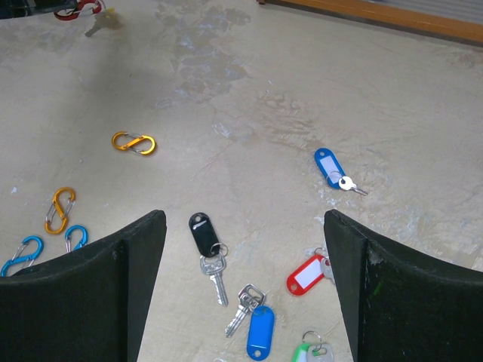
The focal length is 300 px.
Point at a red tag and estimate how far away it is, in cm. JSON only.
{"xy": [307, 275], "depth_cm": 28.9}
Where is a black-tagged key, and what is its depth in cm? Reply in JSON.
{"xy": [204, 233], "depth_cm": 30.4}
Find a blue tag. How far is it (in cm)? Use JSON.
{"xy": [262, 323], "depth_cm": 27.8}
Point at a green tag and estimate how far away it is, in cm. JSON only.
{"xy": [303, 350], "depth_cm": 27.2}
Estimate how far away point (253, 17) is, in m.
0.383
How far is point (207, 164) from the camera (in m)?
0.329
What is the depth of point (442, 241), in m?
0.298
